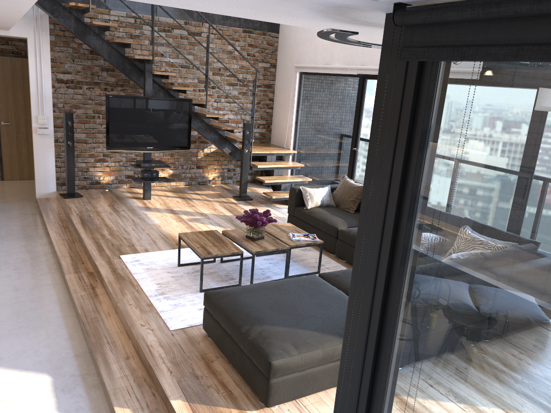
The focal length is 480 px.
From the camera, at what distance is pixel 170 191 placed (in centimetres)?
777

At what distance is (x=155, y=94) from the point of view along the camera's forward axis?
7096 mm

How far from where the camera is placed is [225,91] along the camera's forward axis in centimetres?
711

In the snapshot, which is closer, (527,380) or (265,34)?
(527,380)

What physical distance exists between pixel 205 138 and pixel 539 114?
7.52 m

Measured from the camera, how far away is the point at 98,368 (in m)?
3.27

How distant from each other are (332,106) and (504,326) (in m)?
6.56

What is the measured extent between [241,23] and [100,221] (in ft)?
13.6

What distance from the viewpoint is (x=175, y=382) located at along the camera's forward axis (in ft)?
9.80

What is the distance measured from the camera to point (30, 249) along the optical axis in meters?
5.43

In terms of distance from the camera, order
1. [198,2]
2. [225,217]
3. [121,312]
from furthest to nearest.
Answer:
[225,217]
[121,312]
[198,2]

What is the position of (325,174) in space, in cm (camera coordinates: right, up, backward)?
(79, 63, -758)

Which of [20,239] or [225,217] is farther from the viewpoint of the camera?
[225,217]

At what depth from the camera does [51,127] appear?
22.8 ft

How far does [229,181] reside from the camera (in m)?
8.64

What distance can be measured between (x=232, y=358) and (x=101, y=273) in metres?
1.95

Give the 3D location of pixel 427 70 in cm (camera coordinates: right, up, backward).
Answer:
(37, 35, -115)

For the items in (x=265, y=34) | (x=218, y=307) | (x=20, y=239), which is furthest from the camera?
(x=265, y=34)

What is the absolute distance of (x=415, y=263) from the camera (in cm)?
125

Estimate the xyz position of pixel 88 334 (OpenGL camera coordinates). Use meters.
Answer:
(-1.42, -0.92, -3.62)

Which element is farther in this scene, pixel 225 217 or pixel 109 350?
pixel 225 217

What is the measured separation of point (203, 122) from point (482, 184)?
6.87m

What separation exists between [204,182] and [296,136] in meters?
1.80
